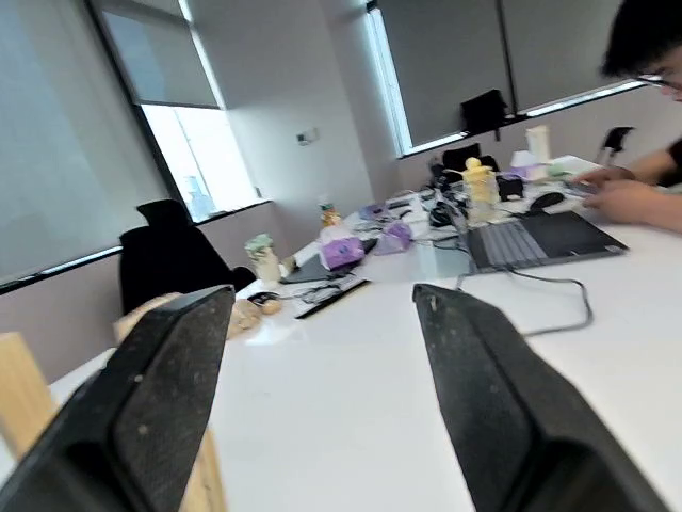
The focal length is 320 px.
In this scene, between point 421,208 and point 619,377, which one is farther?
point 421,208

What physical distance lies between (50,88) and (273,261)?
5.016 ft

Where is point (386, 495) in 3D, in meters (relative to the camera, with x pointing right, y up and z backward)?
(0.047, -0.192, -0.282)

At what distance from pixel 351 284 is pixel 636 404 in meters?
0.574

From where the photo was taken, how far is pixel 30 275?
1345mm

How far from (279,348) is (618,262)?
0.597m

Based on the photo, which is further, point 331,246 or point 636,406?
point 331,246

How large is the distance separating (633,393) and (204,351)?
15.71 inches

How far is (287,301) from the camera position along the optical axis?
32.93 inches

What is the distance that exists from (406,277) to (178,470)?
71.4cm

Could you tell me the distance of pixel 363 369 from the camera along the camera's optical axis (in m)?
0.461

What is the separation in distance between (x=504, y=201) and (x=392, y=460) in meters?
1.042

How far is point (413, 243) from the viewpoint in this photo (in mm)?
974

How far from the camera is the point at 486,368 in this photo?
63 millimetres

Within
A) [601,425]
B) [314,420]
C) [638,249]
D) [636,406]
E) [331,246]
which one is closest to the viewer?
[601,425]

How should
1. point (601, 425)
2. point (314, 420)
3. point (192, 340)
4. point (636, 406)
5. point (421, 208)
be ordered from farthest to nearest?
point (421, 208) > point (314, 420) > point (636, 406) > point (192, 340) > point (601, 425)

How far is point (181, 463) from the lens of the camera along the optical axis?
6.9 cm

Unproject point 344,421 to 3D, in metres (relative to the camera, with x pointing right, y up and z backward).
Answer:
(0.015, -0.171, -0.376)

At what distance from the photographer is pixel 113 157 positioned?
1741 mm

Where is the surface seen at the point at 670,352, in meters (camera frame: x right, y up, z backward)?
(0.354, -0.081, -0.334)

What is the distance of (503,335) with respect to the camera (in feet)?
0.216

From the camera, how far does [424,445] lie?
31.7cm

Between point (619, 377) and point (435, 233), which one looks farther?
point (435, 233)
